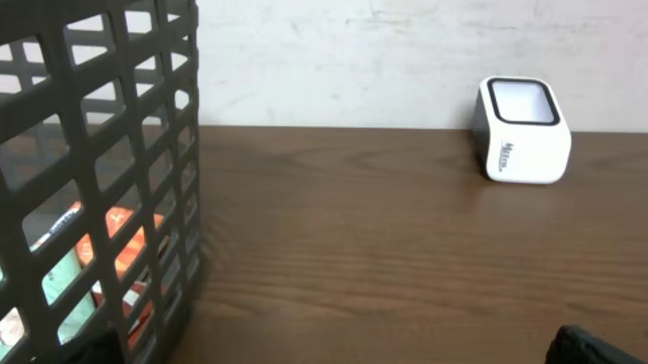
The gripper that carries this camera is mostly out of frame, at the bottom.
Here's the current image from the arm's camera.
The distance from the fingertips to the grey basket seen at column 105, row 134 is 120 millimeters.
